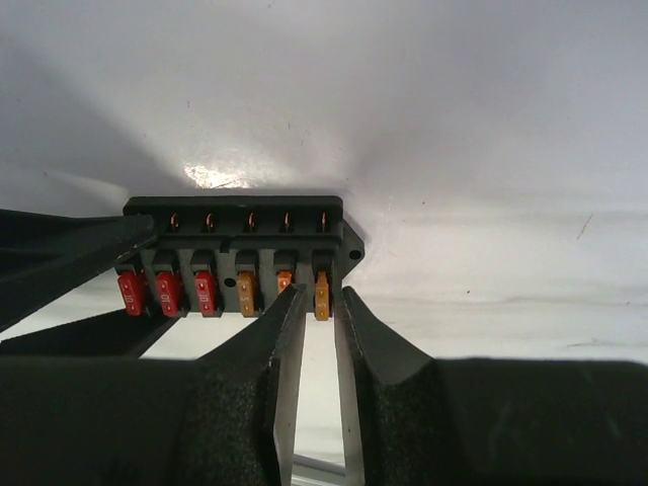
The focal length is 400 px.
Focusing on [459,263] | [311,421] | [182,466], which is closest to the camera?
[182,466]

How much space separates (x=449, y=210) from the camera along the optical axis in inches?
6.88

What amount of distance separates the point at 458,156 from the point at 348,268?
0.07 m

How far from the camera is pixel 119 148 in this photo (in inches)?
6.31

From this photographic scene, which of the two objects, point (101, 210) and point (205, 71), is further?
point (101, 210)

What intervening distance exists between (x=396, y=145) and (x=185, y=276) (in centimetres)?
10.3

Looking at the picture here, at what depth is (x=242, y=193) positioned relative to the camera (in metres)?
0.17

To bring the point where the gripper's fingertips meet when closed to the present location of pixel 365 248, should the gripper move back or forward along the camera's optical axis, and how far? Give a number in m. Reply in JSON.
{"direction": "forward", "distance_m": 0.038}

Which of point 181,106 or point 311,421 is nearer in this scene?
point 181,106

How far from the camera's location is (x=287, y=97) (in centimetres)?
14.8

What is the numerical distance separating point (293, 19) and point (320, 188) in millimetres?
64

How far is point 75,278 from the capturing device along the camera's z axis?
0.427 feet

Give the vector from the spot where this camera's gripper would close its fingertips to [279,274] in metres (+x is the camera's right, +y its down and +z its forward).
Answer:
(-0.013, -0.006, 0.013)

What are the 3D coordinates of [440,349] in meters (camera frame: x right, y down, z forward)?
(0.065, 0.060, 0.228)

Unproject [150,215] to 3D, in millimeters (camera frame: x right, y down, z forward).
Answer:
(-76, -13, 171)

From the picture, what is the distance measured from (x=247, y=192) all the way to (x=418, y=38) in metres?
0.09

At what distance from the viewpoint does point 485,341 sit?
0.732 feet

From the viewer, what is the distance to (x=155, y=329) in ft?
0.57

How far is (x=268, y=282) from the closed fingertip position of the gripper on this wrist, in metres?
0.03

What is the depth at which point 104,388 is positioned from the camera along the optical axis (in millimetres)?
32

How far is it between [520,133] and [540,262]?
0.07m

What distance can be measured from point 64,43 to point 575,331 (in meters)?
0.27

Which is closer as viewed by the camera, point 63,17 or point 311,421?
point 63,17

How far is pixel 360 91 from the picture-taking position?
14.6 centimetres

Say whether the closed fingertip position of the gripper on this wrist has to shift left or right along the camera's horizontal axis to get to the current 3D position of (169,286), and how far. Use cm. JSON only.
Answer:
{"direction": "left", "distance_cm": 5.9}

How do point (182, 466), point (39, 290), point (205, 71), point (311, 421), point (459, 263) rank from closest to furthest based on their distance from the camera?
point (182, 466) < point (39, 290) < point (205, 71) < point (459, 263) < point (311, 421)

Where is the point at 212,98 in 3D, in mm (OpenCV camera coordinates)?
(-43, -55, 148)
